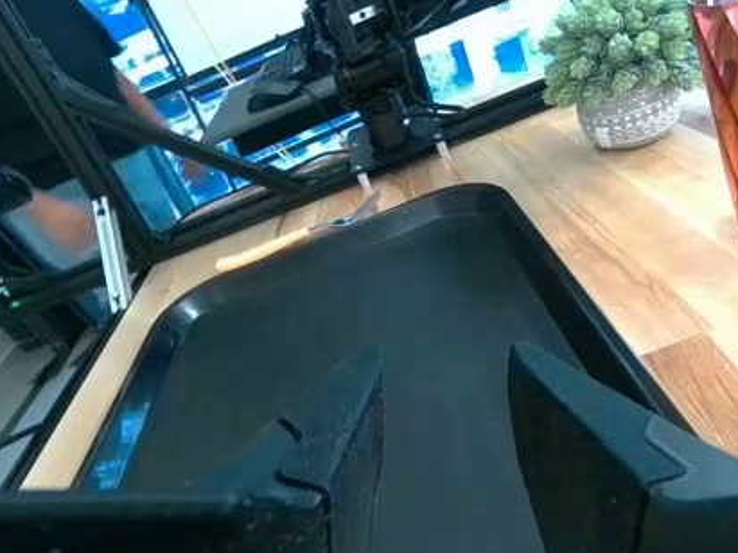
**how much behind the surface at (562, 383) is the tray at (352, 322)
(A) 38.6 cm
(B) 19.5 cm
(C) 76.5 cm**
(A)

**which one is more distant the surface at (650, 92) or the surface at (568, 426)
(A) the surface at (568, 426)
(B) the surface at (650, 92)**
(B)

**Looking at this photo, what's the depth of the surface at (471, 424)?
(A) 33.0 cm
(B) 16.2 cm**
(A)

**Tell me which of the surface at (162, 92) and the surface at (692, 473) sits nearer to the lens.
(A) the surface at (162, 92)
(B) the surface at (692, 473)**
(B)

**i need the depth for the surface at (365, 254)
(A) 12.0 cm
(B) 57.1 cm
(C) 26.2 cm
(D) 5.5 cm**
(B)

